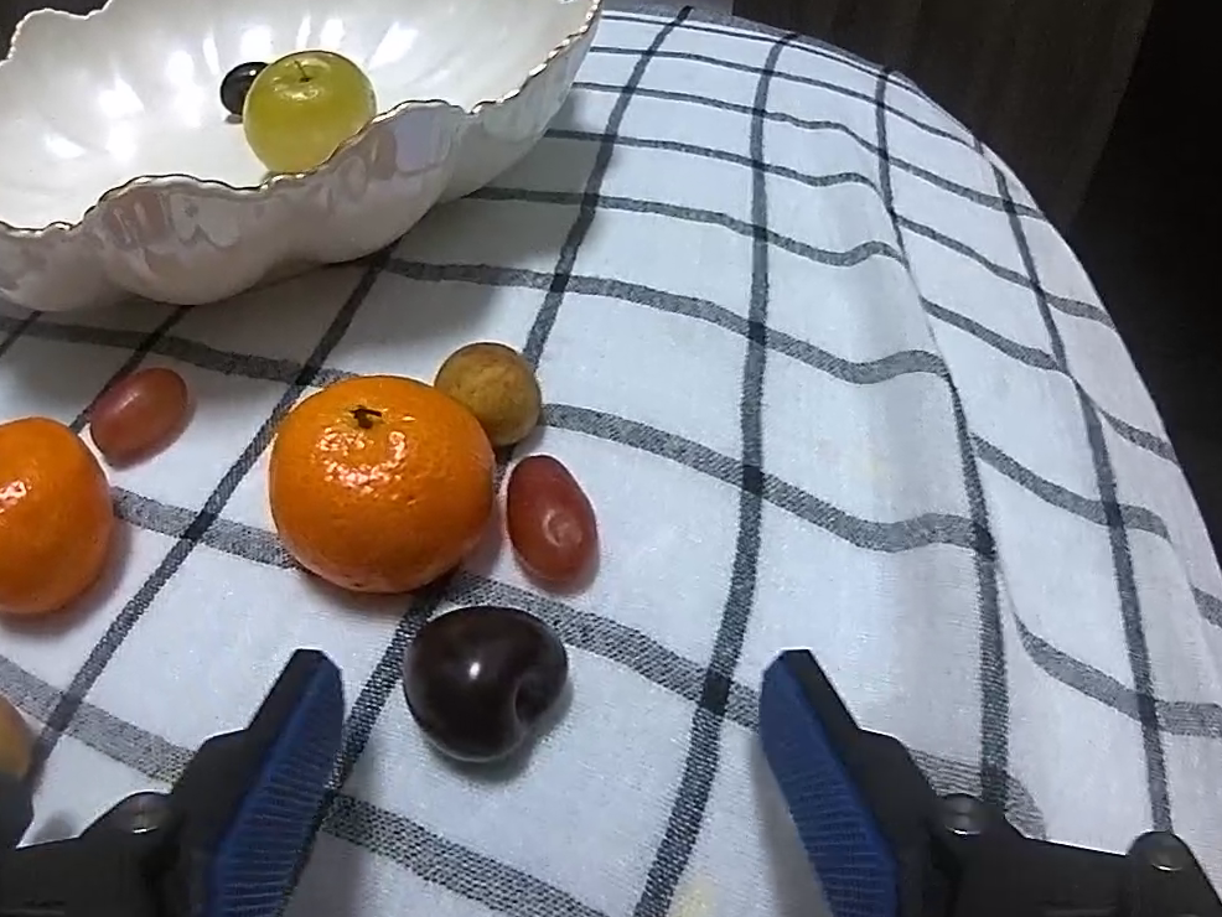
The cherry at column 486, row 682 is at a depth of 12.2 centimeters.
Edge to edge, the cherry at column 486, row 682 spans 2.9 centimeters.
